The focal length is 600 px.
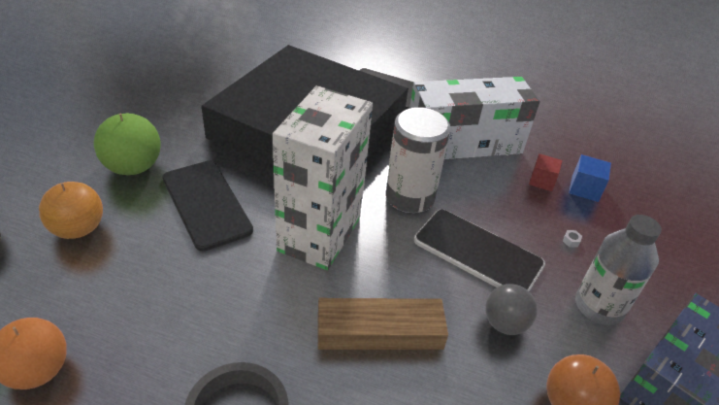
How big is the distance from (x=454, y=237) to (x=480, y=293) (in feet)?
0.269

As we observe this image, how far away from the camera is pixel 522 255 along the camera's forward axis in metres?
0.716

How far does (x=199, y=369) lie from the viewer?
0.585m

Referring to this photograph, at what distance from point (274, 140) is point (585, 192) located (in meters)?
0.448

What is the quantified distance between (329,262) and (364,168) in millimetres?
116

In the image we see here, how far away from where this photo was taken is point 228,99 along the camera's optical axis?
0.824 m

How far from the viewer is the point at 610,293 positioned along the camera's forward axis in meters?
0.629

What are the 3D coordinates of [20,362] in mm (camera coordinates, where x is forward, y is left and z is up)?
(521, 297, -140)

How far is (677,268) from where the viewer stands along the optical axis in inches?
28.79

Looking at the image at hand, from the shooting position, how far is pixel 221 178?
2.551 feet

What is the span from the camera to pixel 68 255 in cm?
67.6

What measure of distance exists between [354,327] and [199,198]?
0.906ft

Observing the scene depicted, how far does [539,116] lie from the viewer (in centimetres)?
95.1

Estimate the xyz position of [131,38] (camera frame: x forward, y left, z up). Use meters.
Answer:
(1.034, 0.396, 0.284)

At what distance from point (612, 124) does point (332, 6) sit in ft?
1.881

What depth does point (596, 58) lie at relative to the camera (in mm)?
1100

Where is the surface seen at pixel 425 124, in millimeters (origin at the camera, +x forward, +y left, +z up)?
(702, -77, 91)

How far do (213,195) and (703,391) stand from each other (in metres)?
0.565
